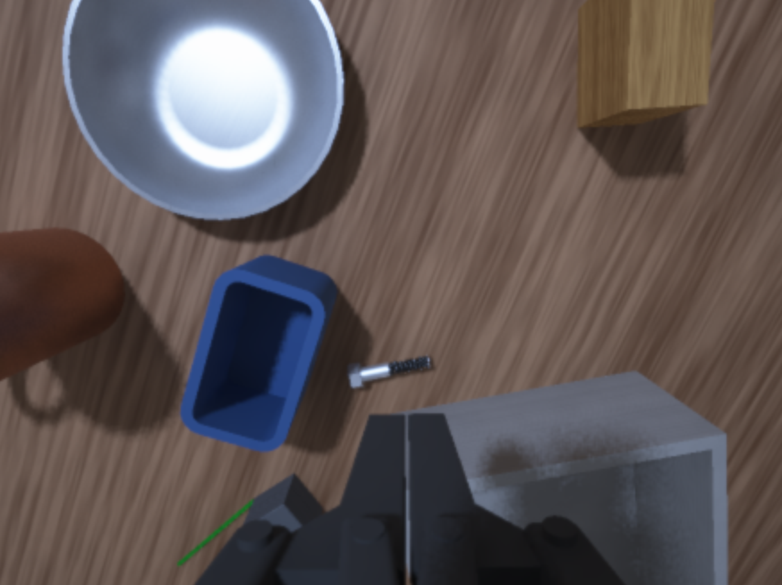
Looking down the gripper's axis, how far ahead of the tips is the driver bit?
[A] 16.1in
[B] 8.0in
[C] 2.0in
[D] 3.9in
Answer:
B
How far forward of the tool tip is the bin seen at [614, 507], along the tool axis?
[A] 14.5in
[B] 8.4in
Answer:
B
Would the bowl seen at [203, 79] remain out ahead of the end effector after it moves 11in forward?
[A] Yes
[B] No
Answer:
B
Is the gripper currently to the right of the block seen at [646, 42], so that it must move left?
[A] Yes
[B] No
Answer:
B
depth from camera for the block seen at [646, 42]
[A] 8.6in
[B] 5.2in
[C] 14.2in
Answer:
A
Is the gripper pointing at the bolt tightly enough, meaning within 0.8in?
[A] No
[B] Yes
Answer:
A
